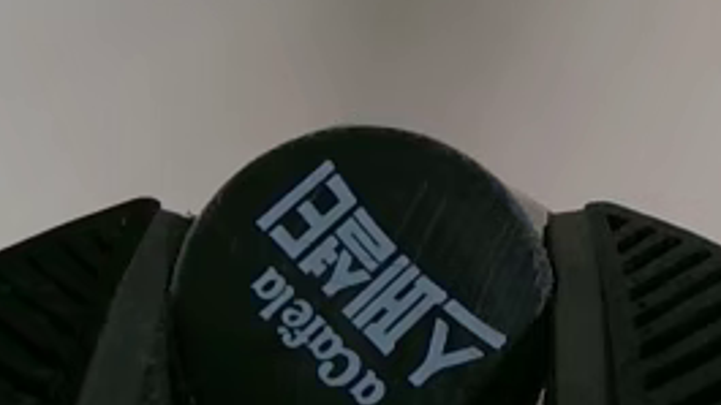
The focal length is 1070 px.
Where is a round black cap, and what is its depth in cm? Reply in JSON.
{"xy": [365, 284], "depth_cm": 10.8}
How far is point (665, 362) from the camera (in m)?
0.096
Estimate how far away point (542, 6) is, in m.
0.398
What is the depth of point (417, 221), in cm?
11.1
